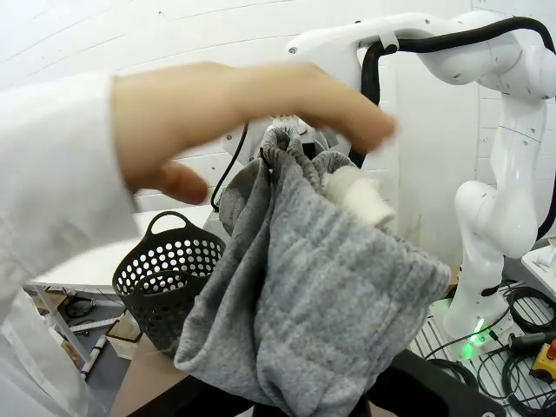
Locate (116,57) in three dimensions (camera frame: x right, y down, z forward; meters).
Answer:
(-0.884, -0.851, 1.436)

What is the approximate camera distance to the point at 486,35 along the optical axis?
333 mm

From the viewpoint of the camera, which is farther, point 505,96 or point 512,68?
point 505,96

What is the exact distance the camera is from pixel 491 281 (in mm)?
596

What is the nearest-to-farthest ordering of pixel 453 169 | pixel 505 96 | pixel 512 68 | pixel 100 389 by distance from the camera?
pixel 512 68, pixel 505 96, pixel 100 389, pixel 453 169

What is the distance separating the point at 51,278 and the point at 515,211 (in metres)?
1.40

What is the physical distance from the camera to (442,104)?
1.52 meters

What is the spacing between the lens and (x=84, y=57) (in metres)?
1.41

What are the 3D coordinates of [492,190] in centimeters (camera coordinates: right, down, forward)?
(47.2, -4.6, 57.5)

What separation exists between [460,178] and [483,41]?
61.21 inches

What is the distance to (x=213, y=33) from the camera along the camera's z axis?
1.45 m

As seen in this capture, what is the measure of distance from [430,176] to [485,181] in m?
0.42

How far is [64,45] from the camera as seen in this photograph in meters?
1.36

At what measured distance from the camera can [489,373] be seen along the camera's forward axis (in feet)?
1.82

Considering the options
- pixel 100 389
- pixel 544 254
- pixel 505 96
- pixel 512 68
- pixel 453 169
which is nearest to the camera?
pixel 512 68

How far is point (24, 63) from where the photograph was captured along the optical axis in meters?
1.35

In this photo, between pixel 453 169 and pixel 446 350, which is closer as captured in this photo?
pixel 446 350

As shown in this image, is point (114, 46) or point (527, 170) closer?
point (527, 170)

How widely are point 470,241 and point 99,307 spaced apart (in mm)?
2208

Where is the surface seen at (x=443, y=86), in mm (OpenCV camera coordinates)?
(925, -696, 1480)

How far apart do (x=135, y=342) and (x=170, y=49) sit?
1.57 metres

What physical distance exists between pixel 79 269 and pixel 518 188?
1.30 metres

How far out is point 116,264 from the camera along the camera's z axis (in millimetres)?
973
